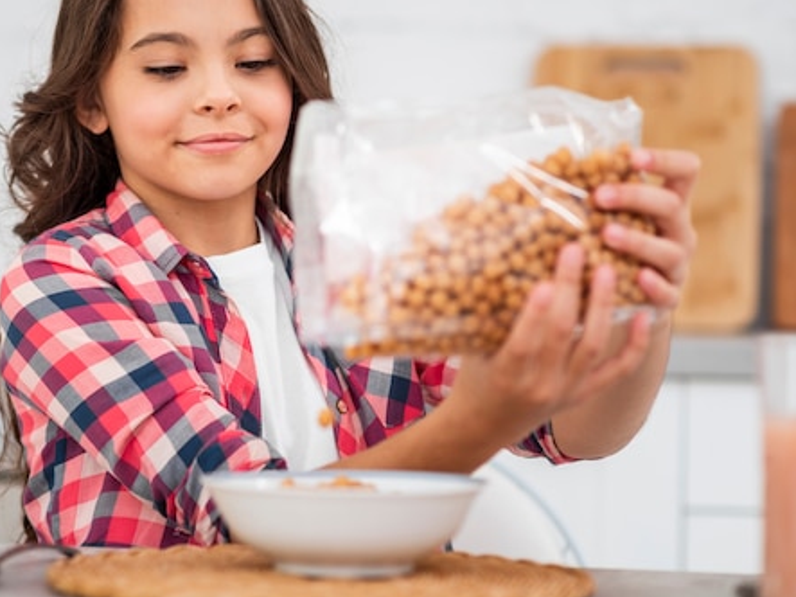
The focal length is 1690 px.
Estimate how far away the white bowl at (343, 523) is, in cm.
91.9
